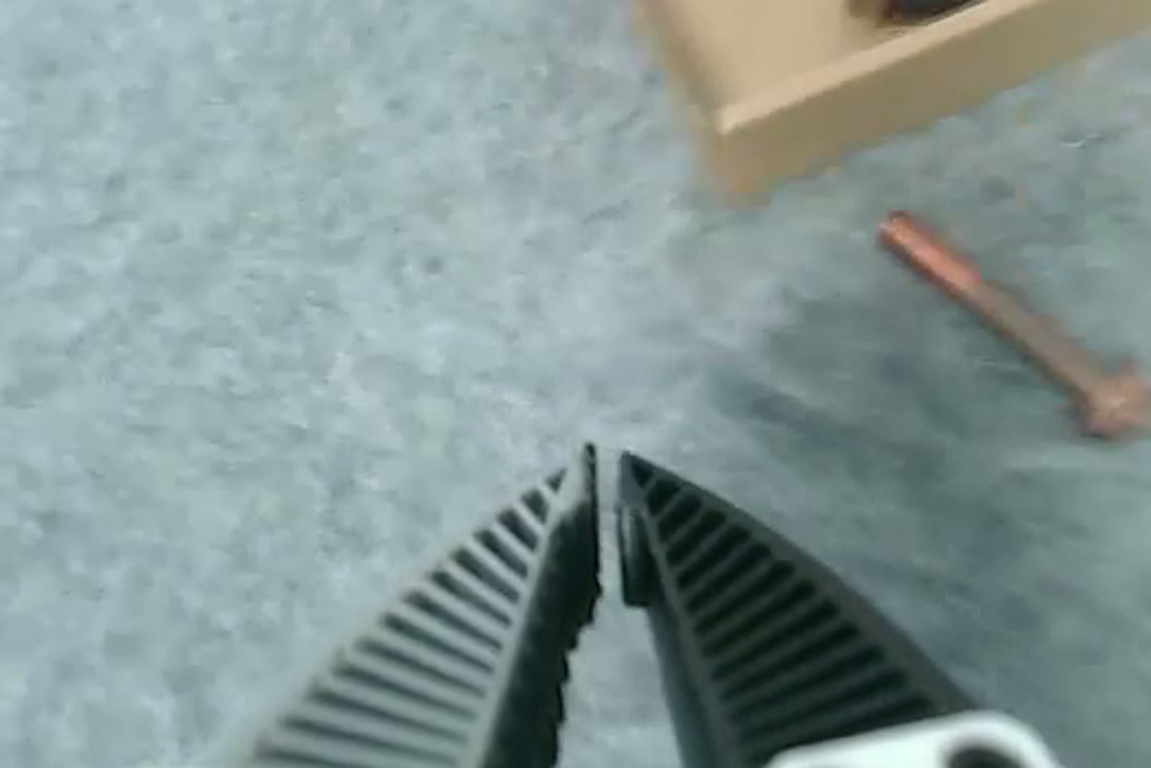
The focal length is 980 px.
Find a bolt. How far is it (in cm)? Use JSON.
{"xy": [1012, 322], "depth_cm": 22.6}
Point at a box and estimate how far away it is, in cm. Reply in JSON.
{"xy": [985, 40], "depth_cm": 22.4}
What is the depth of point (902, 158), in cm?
24.7
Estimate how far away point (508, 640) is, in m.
0.09
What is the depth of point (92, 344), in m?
0.26
